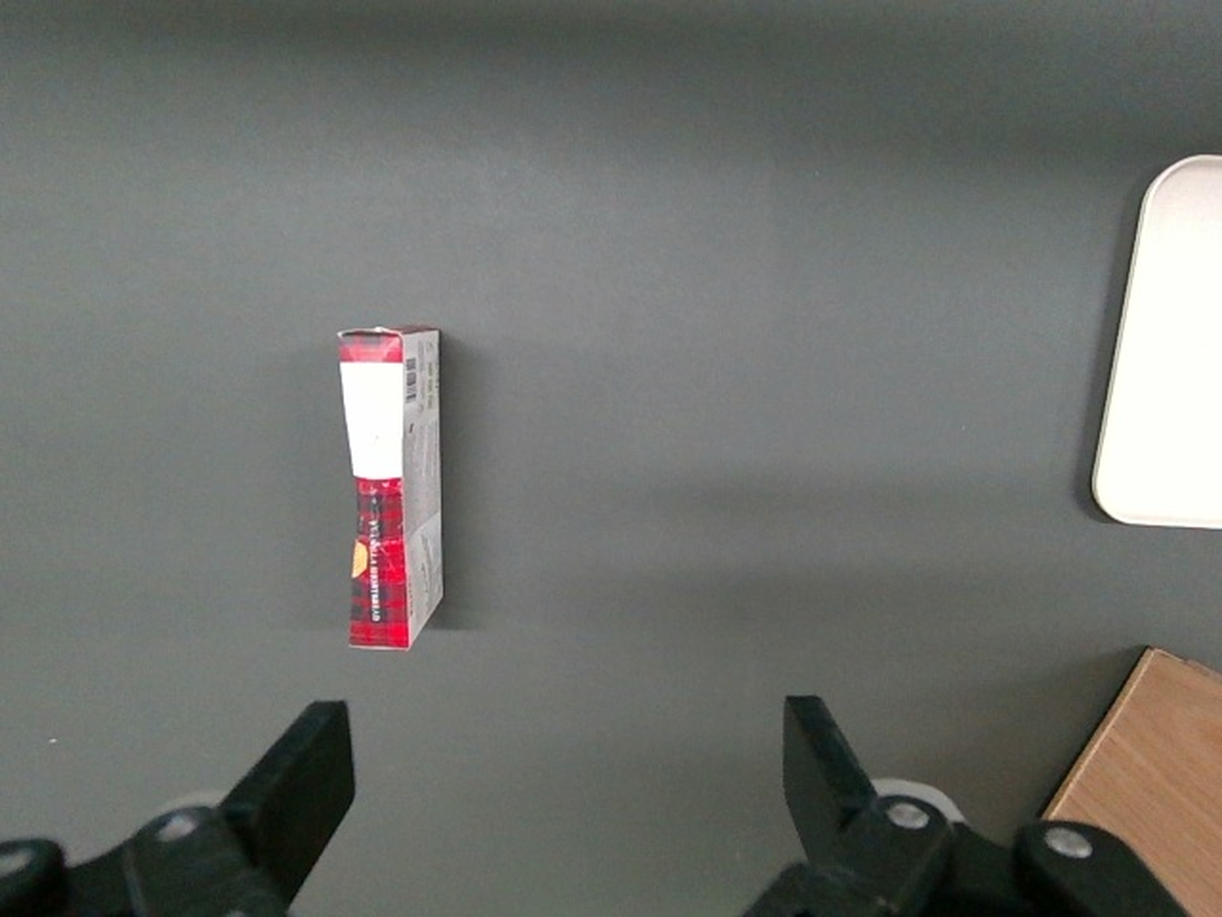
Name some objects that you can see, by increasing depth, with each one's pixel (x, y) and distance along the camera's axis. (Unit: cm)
1. red white cardboard box: [390, 377], 43.7 cm
2. brown wooden box: [1150, 774], 53.3 cm
3. white plastic tray: [1159, 457], 54.8 cm

